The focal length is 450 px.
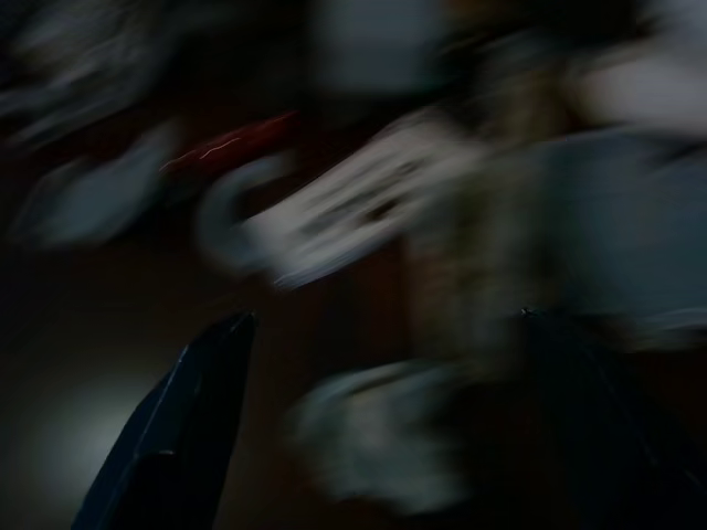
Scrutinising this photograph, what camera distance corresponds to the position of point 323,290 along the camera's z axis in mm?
192

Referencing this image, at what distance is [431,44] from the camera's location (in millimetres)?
197

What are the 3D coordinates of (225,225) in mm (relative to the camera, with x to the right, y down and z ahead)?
(-64, -16, 222)

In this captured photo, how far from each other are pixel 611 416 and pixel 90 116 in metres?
0.324

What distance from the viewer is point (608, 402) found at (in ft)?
0.241

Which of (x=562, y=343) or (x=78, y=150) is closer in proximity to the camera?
(x=562, y=343)

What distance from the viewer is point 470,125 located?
0.696ft

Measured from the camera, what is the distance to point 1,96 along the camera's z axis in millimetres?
301

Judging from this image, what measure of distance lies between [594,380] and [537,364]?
25mm

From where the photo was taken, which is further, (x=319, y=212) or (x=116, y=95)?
(x=116, y=95)

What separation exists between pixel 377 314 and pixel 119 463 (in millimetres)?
124

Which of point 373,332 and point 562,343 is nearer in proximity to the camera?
point 562,343

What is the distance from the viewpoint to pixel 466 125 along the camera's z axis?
0.696 ft

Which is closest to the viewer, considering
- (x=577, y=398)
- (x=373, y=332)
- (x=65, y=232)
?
(x=577, y=398)

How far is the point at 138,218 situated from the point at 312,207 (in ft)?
0.279

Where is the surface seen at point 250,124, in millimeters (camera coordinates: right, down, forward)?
(-60, -77, 256)

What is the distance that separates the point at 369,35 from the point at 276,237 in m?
0.098

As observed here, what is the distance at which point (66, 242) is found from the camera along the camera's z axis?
0.232 metres

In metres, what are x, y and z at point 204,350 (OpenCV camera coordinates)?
(-0.029, 0.018, 0.086)

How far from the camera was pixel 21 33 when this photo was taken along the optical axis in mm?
256

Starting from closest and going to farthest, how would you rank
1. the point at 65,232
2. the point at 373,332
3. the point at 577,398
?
the point at 577,398
the point at 373,332
the point at 65,232

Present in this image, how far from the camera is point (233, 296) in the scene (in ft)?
0.657

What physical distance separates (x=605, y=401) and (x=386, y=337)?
101 millimetres
